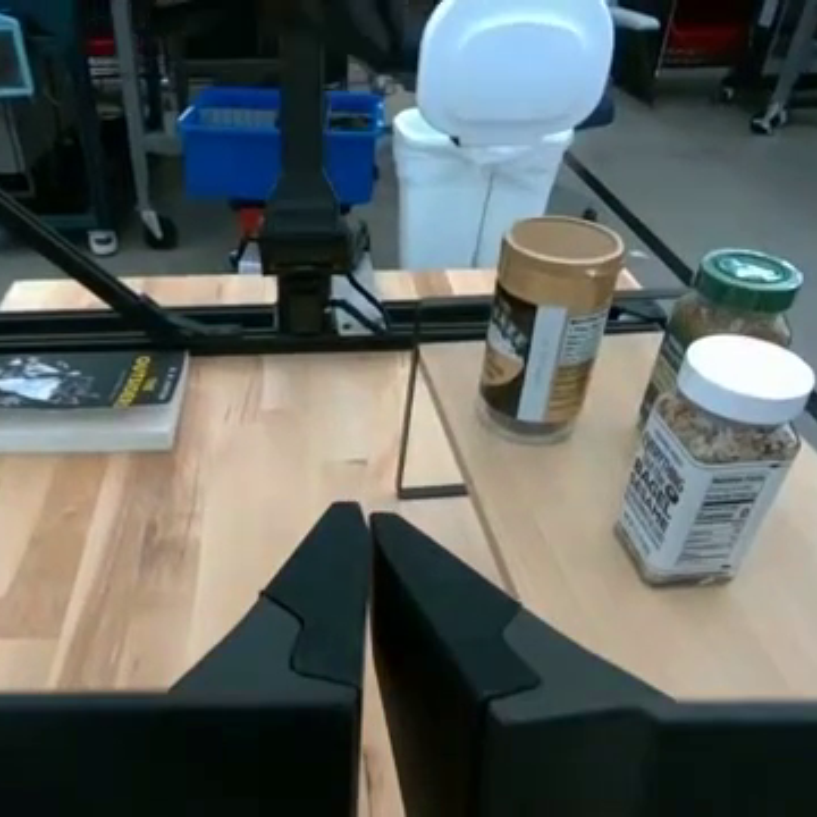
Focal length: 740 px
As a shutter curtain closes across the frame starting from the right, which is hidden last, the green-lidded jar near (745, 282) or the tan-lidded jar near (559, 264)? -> The tan-lidded jar.
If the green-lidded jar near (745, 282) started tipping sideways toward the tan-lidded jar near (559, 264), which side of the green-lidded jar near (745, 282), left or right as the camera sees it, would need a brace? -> Left.
